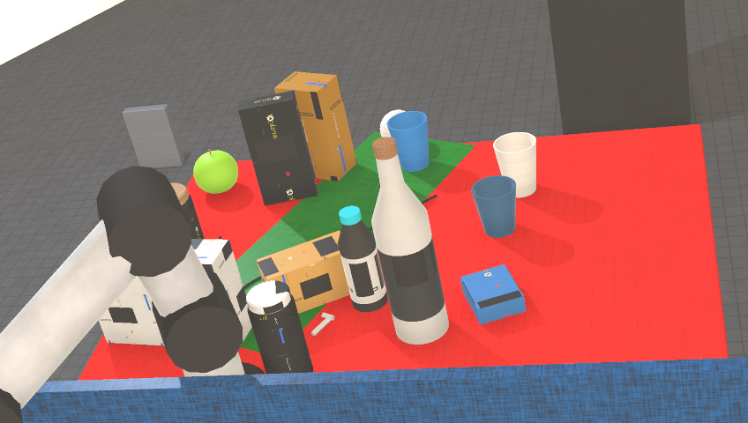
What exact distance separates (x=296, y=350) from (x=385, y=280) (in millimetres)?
153

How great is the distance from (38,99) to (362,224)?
3497 mm

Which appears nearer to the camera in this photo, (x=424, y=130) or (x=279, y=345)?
(x=279, y=345)

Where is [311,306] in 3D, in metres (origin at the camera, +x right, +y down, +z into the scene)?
(-0.092, 0.140, 1.764)

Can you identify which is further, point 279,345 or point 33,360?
point 279,345

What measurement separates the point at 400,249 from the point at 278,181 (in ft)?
1.678

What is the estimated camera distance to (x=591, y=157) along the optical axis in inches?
78.17

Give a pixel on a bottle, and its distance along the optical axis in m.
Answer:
(361, 262), 1.688 m

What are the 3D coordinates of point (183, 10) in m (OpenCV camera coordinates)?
(-0.866, -0.919, 5.433)

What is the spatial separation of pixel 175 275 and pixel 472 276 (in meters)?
0.467

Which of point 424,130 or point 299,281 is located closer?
point 299,281

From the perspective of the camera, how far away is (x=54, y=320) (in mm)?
1362

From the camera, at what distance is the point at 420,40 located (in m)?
4.656

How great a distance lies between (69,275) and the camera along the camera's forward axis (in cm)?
137.8

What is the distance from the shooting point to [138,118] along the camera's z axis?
159.24 inches

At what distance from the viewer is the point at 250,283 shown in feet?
6.068

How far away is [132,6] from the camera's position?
5601 mm

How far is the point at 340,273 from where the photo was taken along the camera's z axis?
1755 mm
